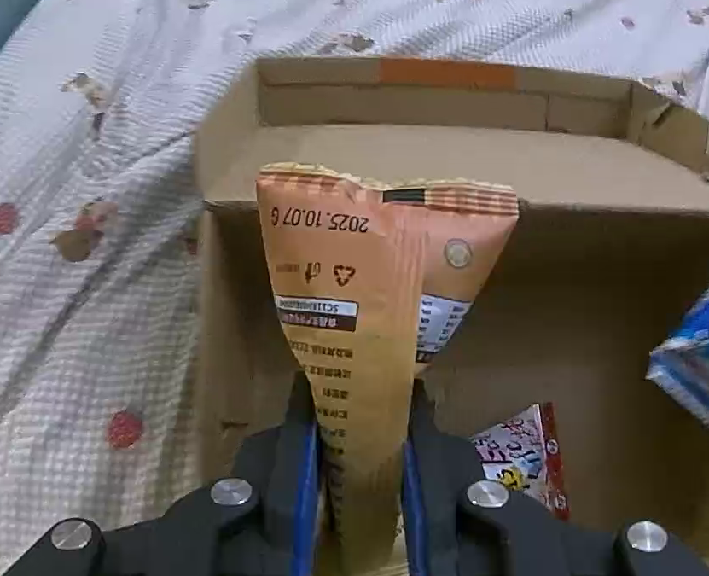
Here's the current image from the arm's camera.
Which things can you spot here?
I can see an orange packet, a red-and-white packet, a blue packet, an open box, patterned fabric and gripper jaws.
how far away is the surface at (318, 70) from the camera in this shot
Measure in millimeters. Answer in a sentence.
It's about 335 mm away.
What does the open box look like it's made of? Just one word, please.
Cardboard
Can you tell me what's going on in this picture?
A gripper is holding an upright packet over an open box that sits on patterned fabric, with other small packets nearby.
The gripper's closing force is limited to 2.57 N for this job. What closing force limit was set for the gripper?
The closing force limit is 2.57 N.
